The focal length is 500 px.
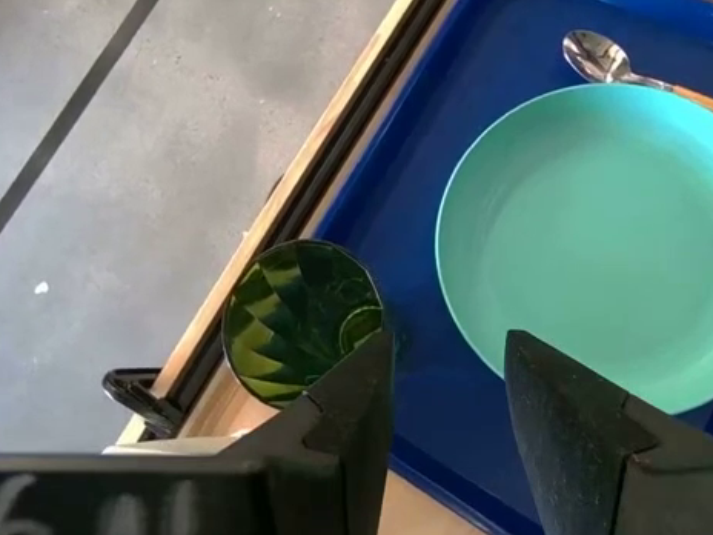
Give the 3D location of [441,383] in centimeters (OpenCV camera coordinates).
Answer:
(7.0, 9.4, 39.7)

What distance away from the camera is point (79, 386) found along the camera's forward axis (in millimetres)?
1488

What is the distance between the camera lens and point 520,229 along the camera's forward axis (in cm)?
40.0

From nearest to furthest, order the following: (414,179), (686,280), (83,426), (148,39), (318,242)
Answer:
(318,242), (686,280), (414,179), (83,426), (148,39)

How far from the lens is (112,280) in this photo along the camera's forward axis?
1.541 m

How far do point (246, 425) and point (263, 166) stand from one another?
1.164 m

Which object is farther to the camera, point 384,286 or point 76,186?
point 76,186

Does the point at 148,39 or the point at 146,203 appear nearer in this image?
the point at 146,203

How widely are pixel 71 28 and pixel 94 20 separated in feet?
0.291

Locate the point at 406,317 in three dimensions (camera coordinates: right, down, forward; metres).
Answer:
(0.043, 0.042, 0.417)

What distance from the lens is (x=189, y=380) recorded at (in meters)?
0.445

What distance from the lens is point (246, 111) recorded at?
1.563 metres

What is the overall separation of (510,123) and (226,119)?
133.8 centimetres

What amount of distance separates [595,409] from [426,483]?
33.5 centimetres

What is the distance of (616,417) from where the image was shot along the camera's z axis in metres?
0.064

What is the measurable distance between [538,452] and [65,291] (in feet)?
5.710

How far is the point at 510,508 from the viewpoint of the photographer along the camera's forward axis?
0.364 meters

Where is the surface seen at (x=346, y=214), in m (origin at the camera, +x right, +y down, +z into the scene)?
(-0.007, -0.046, 0.438)

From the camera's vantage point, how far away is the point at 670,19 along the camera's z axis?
401 mm

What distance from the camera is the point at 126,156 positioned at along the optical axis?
163.8 cm

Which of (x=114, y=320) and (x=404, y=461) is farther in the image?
(x=114, y=320)

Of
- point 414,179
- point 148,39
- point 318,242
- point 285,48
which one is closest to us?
point 318,242

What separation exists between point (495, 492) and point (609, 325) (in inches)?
6.14
